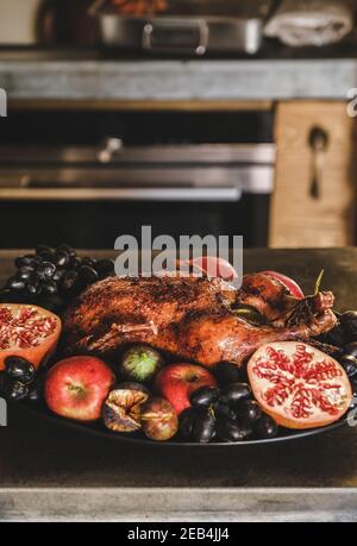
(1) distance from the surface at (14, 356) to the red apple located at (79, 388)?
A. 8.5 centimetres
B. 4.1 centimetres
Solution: A. 8.5 centimetres
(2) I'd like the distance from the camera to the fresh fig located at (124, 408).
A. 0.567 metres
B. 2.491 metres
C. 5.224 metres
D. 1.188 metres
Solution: D. 1.188 metres
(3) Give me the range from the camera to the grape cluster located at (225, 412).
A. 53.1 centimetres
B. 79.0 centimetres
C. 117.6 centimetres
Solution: C. 117.6 centimetres
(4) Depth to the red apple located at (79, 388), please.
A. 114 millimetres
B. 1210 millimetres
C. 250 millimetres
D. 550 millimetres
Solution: B. 1210 millimetres
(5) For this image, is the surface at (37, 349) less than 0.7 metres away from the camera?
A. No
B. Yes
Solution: A. No
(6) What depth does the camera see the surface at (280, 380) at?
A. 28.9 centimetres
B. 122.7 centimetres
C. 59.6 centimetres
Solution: B. 122.7 centimetres
